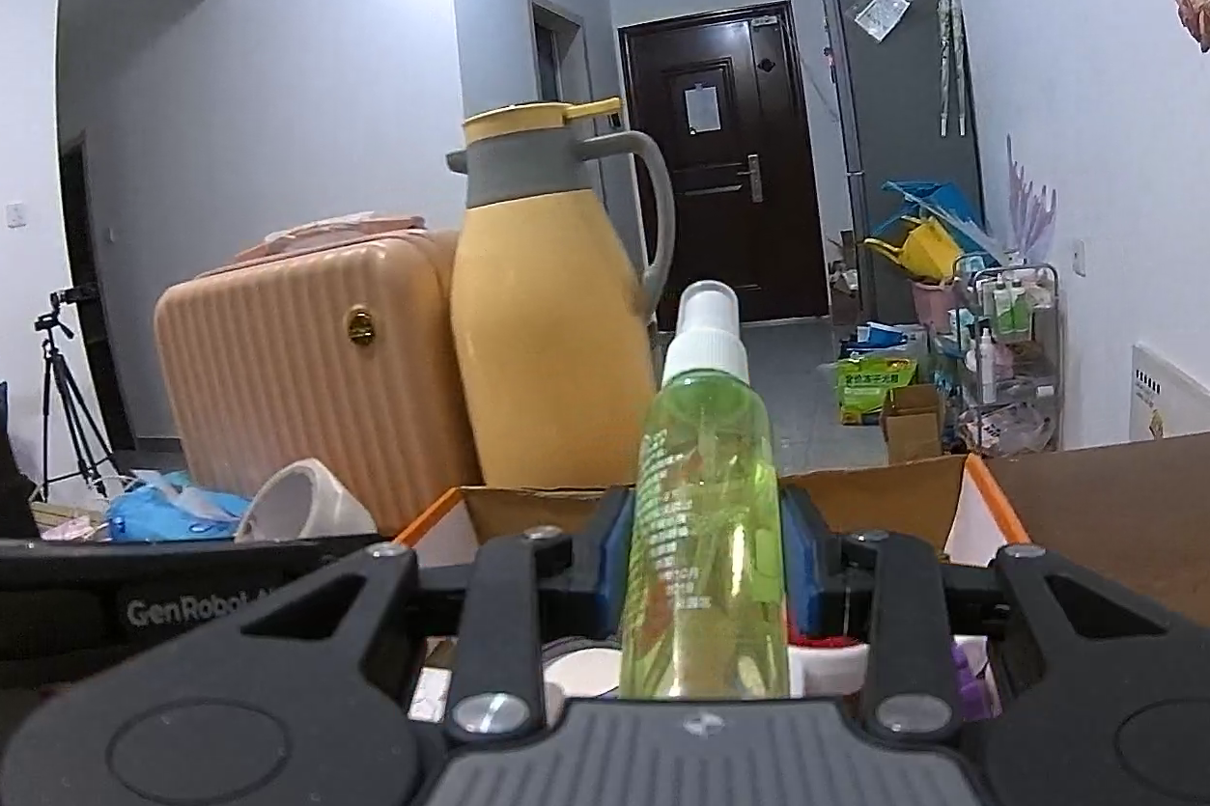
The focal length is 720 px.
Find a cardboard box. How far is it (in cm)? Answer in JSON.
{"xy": [915, 410], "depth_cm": 208.6}
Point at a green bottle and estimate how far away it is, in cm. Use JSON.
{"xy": [706, 554], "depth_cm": 11.7}
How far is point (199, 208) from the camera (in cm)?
292.3
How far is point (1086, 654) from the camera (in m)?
0.061
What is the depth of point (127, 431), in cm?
333.3
